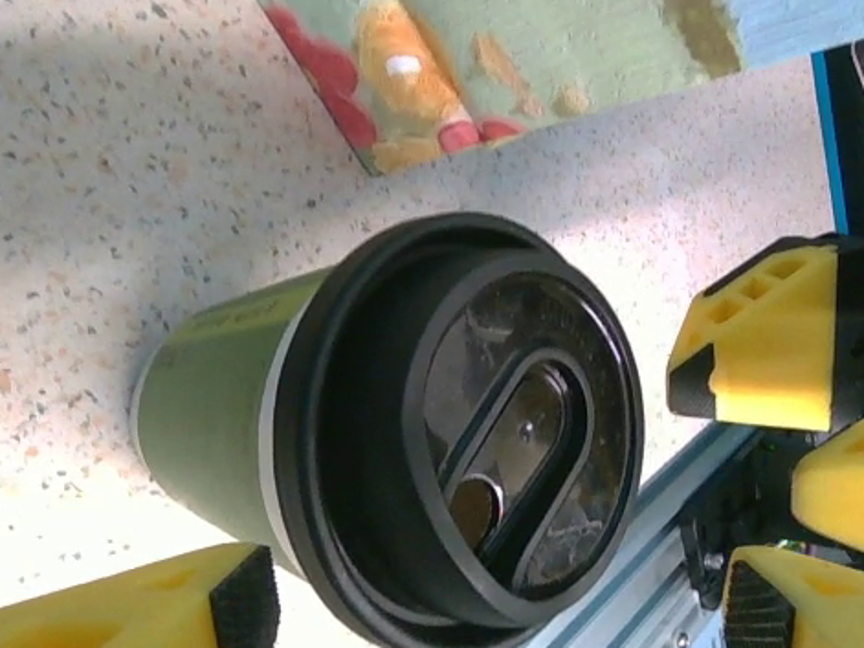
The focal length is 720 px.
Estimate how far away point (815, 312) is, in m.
0.206
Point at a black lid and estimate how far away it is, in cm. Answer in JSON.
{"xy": [472, 452], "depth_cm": 13.2}
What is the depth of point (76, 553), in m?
0.193
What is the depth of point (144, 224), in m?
0.209
